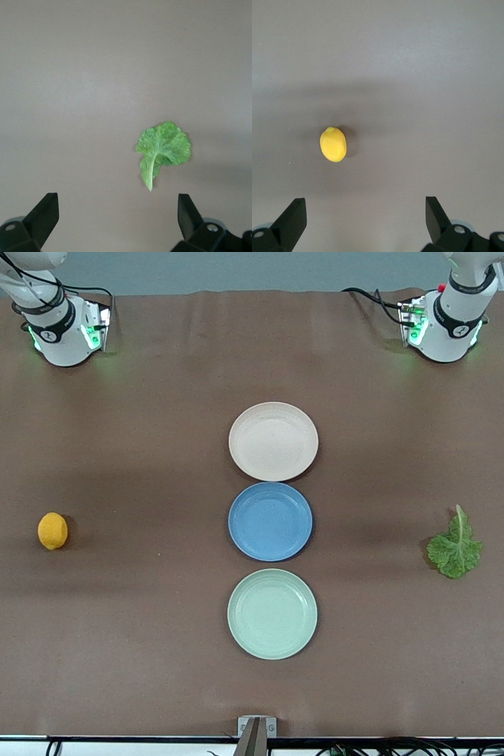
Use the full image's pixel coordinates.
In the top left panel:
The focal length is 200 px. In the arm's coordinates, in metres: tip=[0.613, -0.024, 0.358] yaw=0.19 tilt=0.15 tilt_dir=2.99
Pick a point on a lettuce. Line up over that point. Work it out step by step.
Lettuce: at (163, 149)
Going straight down, the gripper lands at: (146, 147)
Offset right in the picture: about 0.042 m
Offset up in the picture: about -0.003 m
Picture right, in the arm's axes = (cos(yaw), sin(yaw)) = (cos(0.19), sin(0.19)) = (0.982, 0.189)
Picture up, in the arm's axes = (-sin(yaw), cos(yaw)) = (-0.189, 0.982)
Move = offset right * picture right + offset up * picture up = 0.042 * (0.982, 0.189) + (-0.003) * (-0.189, 0.982) = (0.042, 0.005) m
Target = tip + move = (0.613, -0.024) + (0.042, 0.005) = (0.655, -0.019) m
Length of the move = sqrt(0.042^2 + 0.005^2) = 0.042 m
Lined up to begin with (within 0.02 m)? 0.042 >= 0.02, so no
